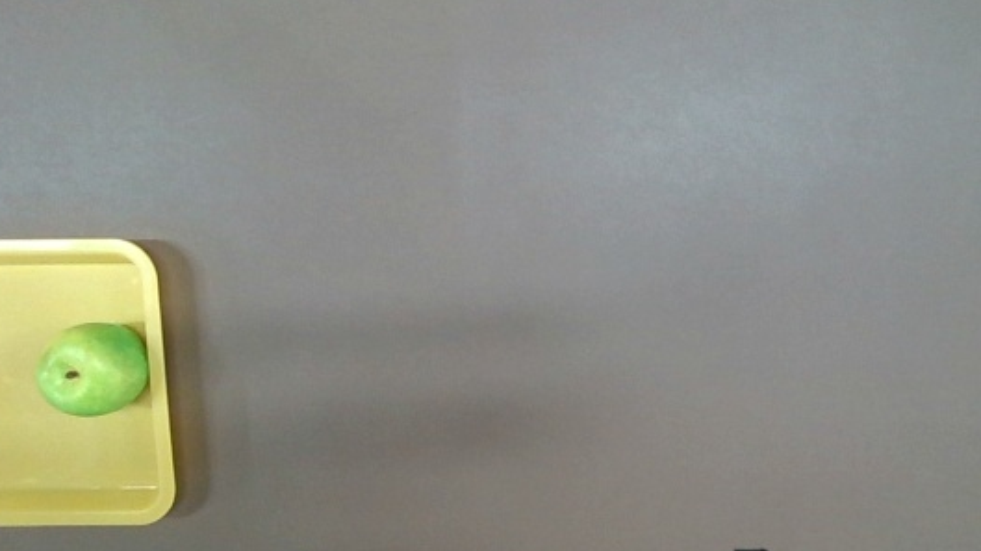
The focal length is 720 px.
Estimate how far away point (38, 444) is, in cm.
67.7
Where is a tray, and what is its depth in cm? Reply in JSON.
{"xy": [65, 496], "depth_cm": 67.8}
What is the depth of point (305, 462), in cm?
67.7
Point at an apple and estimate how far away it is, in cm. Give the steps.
Position in the image: (95, 370)
Opposite edges: (92, 323), (92, 416)
Span in pixels = 416 - 323 = 93 px
Physical span ≈ 7.9 cm
Depth = focal length · physical span / span in pixels = 720 · 7.9 / 93 = 61.2 cm
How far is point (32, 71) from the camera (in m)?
0.64
